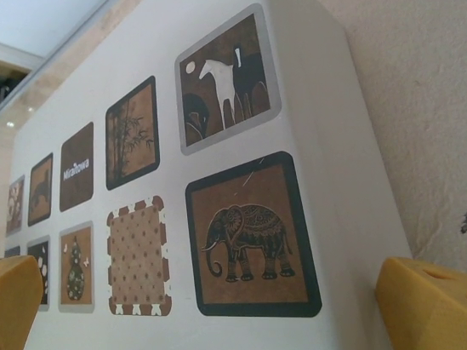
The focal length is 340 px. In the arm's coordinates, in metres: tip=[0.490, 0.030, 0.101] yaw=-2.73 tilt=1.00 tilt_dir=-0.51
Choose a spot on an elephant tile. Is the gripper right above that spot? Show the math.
Elephant tile: pixel (250, 238)
Going straight down, the gripper lands at: (212, 271)
Offset right in the image: about 0.015 m
Offset up in the image: about 0.009 m
Image right, in the arm's axes = (cos(yaw), sin(yaw)) = (cos(-2.73), sin(-2.73)) = (-0.916, -0.400)
Image up, in the arm's axes = (-sin(yaw), cos(yaw)) = (0.400, -0.916)
Move = offset right * image right + offset up * image up = 0.015 * (-0.916, -0.400) + 0.009 * (0.400, -0.916) = (-0.010, -0.014) m
Target = tip + move = (0.490, 0.030) + (-0.010, -0.014) = (0.480, 0.016) m
Distance to move = sqrt((-0.010)^2 + (-0.014)^2) = 0.017 m
Lined up (within 0.02 m)? 0.017 < 0.02, so yes
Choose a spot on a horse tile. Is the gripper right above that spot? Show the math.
Horse tile: pixel (229, 81)
Going straight down, the gripper lands at: (212, 271)
Offset right in the image: about 0.010 m
Offset up in the image: about 0.055 m
Image right, in the arm's axes = (cos(yaw), sin(yaw)) = (cos(-2.73), sin(-2.73)) = (-0.916, -0.400)
Image up, in the arm's axes = (-sin(yaw), cos(yaw)) = (0.400, -0.916)
Move = offset right * image right + offset up * image up = 0.010 * (-0.916, -0.400) + 0.055 * (0.400, -0.916) = (0.013, -0.054) m
Target = tip + move = (0.490, 0.030) + (0.013, -0.054) = (0.503, -0.024) m
Distance to move = sqrt(0.013^2 + (-0.054)^2) = 0.056 m
Lined up (within 0.02 m)? 0.056 >= 0.02, so no
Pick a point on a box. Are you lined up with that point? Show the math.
Box: pixel (310, 60)
Going straight down, the gripper lands at: (212, 271)
Offset right in the image: about 0.025 m
Offset up in the image: about 0.065 m
Image right, in the arm's axes = (cos(yaw), sin(yaw)) = (cos(-2.73), sin(-2.73)) = (-0.916, -0.400)
Image up, in the arm's axes = (-sin(yaw), cos(yaw)) = (0.400, -0.916)
Move = offset right * image right + offset up * image up = 0.025 * (-0.916, -0.400) + 0.065 * (0.400, -0.916) = (0.003, -0.070) m
Target = tip + move = (0.490, 0.030) + (0.003, -0.070) = (0.493, -0.040) m
Distance to move = sqrt(0.003^2 + (-0.070)^2) = 0.070 m
Lined up (within 0.02 m)? 0.070 >= 0.02, so no
